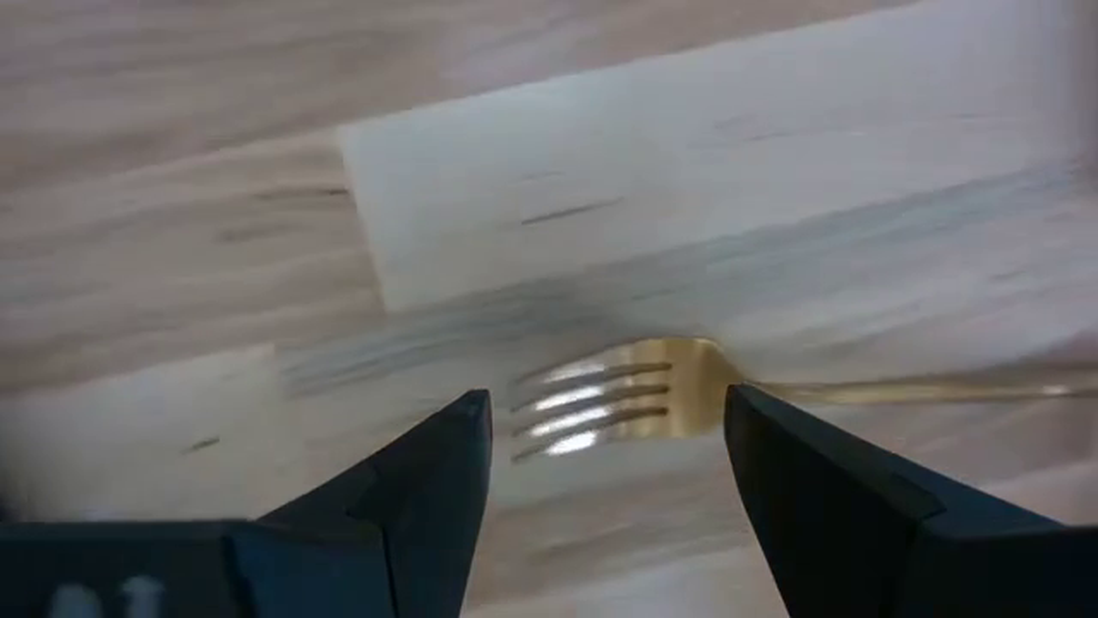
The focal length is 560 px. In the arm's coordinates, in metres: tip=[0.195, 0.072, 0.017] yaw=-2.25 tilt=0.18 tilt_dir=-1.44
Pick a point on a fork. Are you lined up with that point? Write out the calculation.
Fork: at (621, 400)
Going straight down, the gripper lands at: (580, 366)
Error right in the image ≈ 0.010 m
Error up in the image ≈ -0.010 m
Image right, in the arm's axes = (cos(yaw), sin(yaw)) = (cos(-2.25), sin(-2.25)) = (-0.628, -0.778)
Image up, in the arm's axes = (-sin(yaw), cos(yaw)) = (0.778, -0.628)
Move = error right × image right + error up × image up = 0.010 × (-0.628, -0.778) + (-0.010) × (0.778, -0.628) = (-0.014, -0.002) m
New position = tip + move = (0.195, 0.072) + (-0.014, -0.002) = (0.181, 0.070) m
Length of the move = √((-0.014)² + (-0.002)²) = 0.014 m
Lined up (within 0.02 m)? 0.014 < 0.02, so yes
